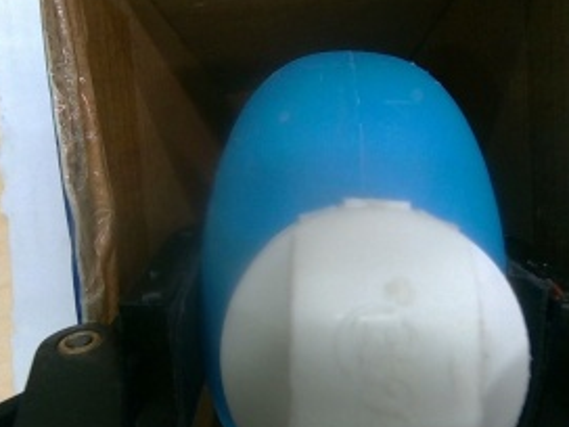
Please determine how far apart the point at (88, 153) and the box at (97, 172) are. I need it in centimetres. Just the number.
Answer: 0.4
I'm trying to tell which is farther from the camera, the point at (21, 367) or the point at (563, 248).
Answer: point at (21, 367)
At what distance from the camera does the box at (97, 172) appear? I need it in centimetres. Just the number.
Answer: 8.2
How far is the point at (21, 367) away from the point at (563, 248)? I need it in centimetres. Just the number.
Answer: 28.1
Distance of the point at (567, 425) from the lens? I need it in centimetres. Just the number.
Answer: 7.0
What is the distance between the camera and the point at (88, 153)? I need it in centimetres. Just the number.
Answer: 8.1
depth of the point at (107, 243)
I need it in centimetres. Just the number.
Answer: 8.2
